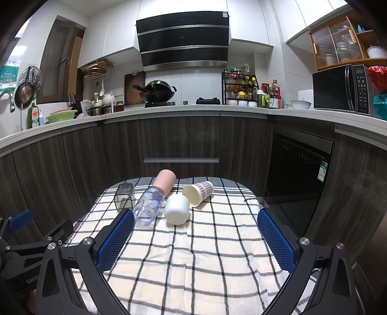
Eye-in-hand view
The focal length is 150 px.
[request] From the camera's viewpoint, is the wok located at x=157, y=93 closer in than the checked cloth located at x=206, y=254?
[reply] Nope
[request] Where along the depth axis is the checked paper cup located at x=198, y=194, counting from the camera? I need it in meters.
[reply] The camera is 0.434m from the checked paper cup located at x=198, y=194.
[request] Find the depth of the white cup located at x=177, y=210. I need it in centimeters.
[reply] I'd estimate 35.9cm.
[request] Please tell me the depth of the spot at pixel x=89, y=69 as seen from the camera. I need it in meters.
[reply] Around 1.039m.
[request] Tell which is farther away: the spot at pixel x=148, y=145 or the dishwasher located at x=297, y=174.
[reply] Looks like the spot at pixel x=148, y=145.
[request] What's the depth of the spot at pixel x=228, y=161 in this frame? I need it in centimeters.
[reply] Estimated at 109.7cm.
